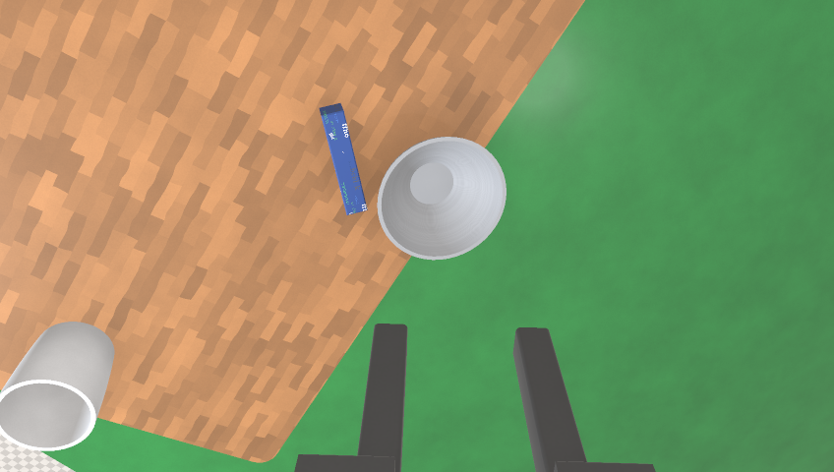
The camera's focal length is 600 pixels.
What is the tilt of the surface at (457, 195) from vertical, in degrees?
49
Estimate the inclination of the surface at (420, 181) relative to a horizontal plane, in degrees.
0
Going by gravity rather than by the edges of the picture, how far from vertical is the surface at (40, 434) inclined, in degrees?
1
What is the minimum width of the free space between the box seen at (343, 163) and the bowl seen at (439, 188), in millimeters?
11
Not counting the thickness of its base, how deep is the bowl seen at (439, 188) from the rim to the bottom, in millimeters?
32
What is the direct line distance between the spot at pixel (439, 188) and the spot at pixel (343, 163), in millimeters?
77
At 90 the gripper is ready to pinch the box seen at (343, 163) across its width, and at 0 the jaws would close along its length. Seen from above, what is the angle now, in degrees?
79
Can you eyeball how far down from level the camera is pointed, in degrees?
61
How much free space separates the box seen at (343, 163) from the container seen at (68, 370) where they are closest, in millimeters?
193
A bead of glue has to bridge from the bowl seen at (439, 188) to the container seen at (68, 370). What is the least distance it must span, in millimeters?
210
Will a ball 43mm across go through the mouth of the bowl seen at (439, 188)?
Yes.
